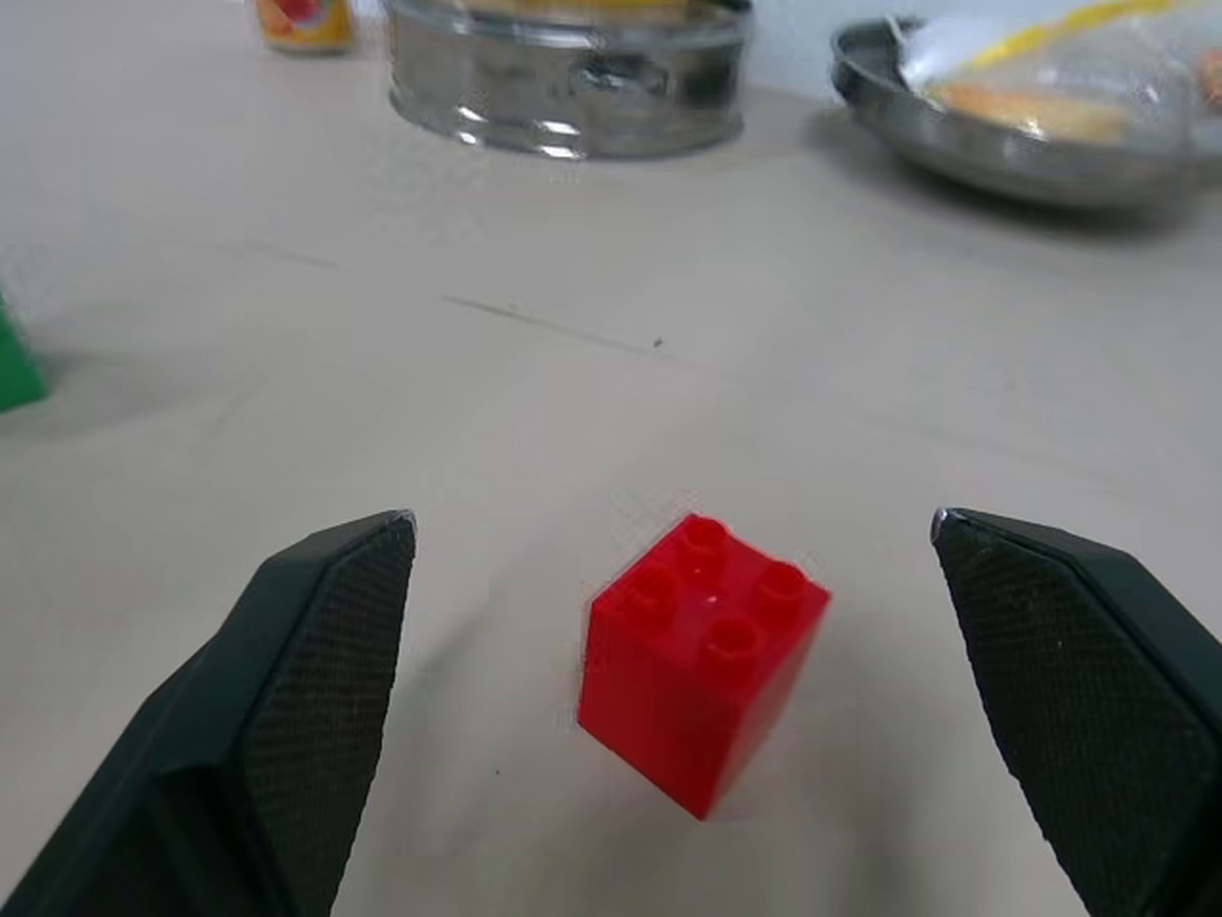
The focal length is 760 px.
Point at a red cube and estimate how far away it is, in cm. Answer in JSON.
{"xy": [703, 654], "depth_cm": 11.6}
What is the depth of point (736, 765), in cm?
13.0
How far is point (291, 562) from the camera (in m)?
0.077
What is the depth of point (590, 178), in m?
0.377
